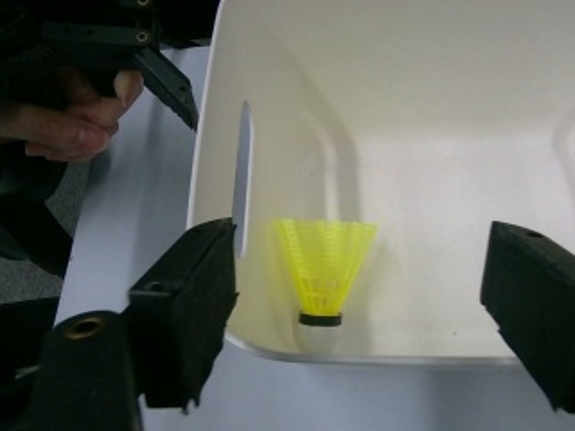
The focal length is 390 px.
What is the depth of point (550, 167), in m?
0.28
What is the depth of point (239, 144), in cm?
18.0
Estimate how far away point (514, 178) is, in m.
0.28
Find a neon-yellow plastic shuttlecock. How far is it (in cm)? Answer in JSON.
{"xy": [326, 245], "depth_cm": 21.9}
